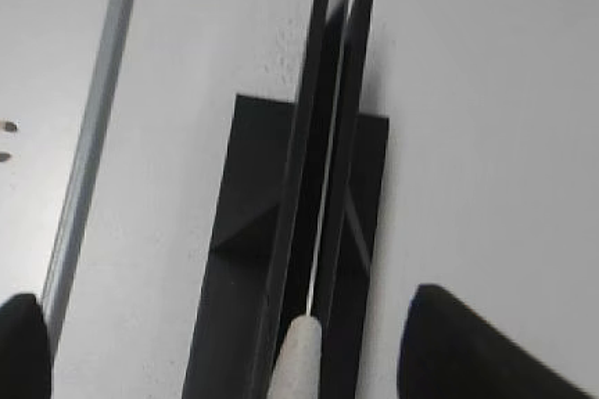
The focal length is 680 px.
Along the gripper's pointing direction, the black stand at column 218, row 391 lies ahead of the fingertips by 15.0 centimeters.
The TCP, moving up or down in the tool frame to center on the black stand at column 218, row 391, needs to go 13.6 centimeters down.
